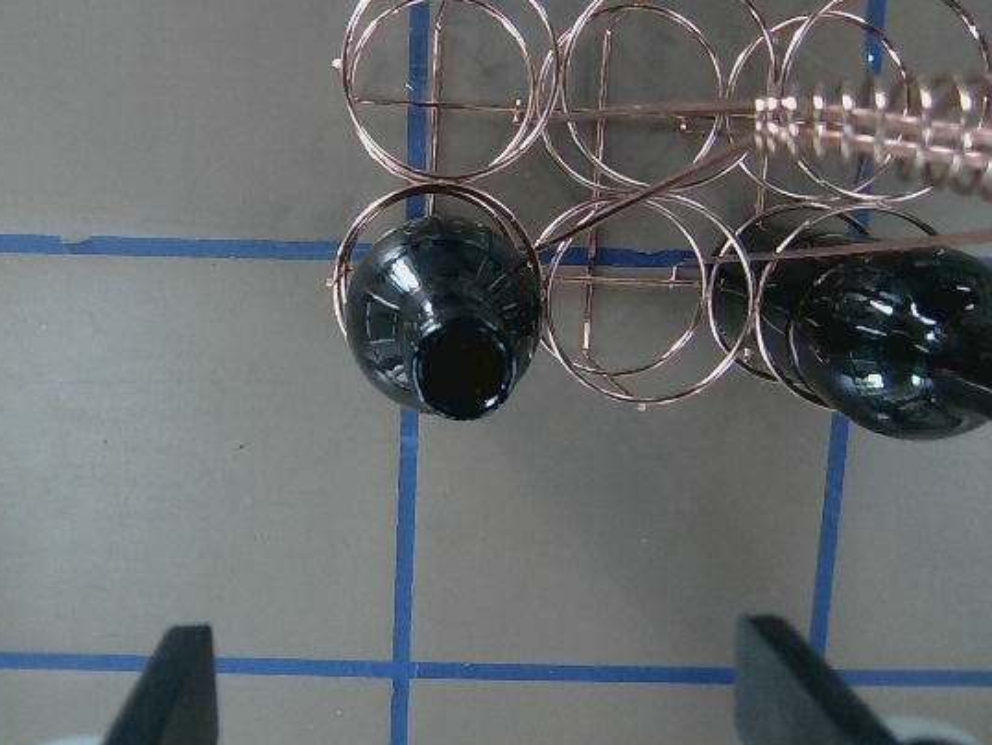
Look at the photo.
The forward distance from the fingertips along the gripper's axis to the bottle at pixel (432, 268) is 13.6 cm.
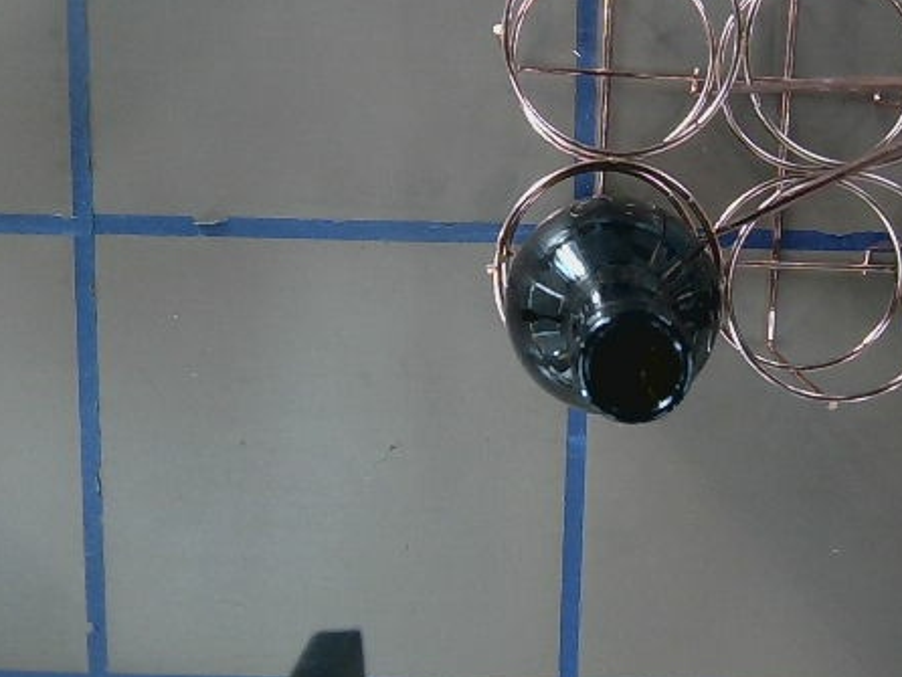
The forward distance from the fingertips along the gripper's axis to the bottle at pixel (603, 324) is 5.3 cm.
